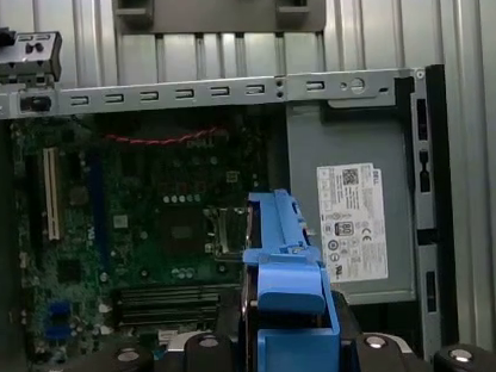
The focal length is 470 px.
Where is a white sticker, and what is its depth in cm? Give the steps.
Pixel: (351, 190)
Opposite edges: (348, 164), (356, 281)
Size in pixels = √((356 - 348)² + (281 - 164)²) = 117 px
Actual size ≈ 7.8 cm
Depth = focal length × actual size / size in pixels = 470 × 7.8 / 117 = 31.3 cm
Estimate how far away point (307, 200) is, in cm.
31.2
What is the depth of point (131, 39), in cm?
46.7
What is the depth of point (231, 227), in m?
0.447
